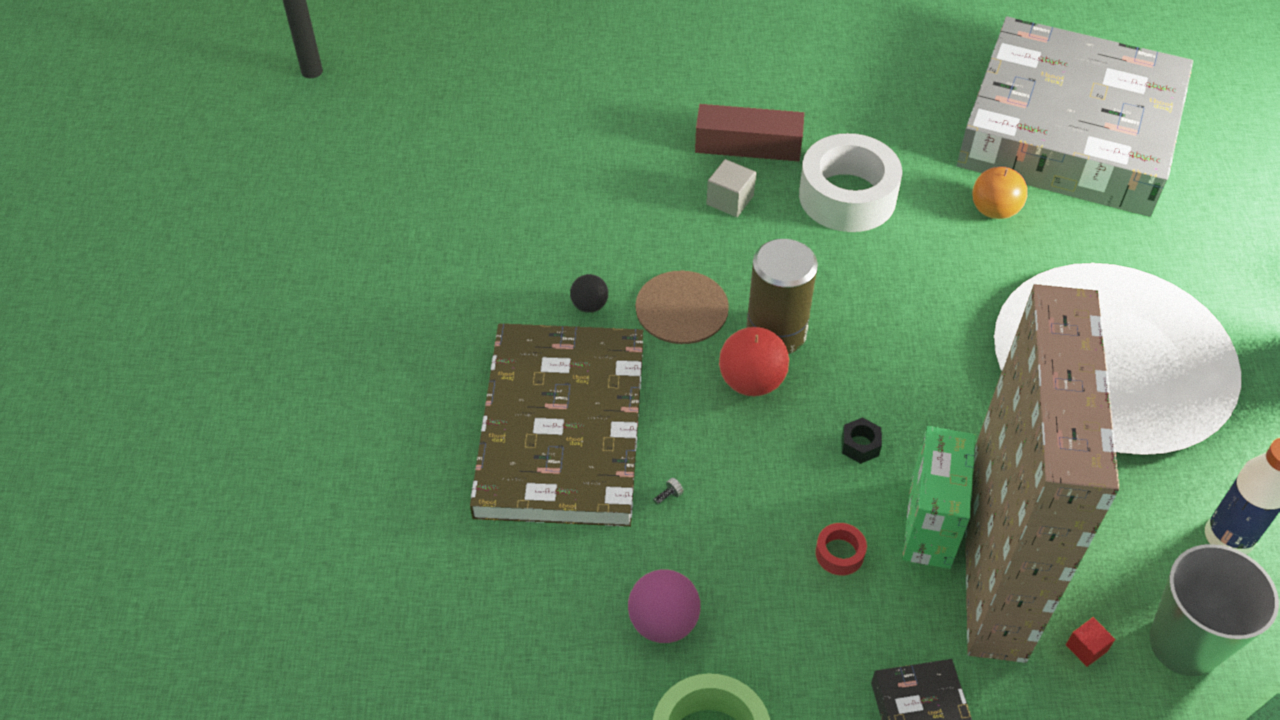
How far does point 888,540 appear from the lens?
1301 mm

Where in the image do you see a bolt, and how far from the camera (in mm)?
(670, 490), 1322 mm

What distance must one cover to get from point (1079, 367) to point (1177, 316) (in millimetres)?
476

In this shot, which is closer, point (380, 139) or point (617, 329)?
point (617, 329)

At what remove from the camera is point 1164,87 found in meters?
1.612

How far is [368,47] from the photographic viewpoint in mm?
1755

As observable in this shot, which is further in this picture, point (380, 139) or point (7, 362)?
point (380, 139)

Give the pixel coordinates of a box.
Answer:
(1078, 115)

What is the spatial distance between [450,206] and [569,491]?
0.442m

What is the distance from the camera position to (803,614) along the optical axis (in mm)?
1253

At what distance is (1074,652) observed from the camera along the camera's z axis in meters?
1.226

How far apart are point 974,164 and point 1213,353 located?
0.359m

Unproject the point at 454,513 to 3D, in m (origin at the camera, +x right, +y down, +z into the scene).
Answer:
(-0.184, 0.152, 1.320)

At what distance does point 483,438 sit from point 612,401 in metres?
0.138

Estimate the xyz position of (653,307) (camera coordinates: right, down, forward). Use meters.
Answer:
(0.015, -0.058, 1.477)

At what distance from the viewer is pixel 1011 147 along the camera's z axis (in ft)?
5.135

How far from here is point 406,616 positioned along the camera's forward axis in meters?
1.251

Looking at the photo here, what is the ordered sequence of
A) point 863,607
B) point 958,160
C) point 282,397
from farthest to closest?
point 958,160 > point 282,397 > point 863,607

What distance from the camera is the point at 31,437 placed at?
4.513 feet
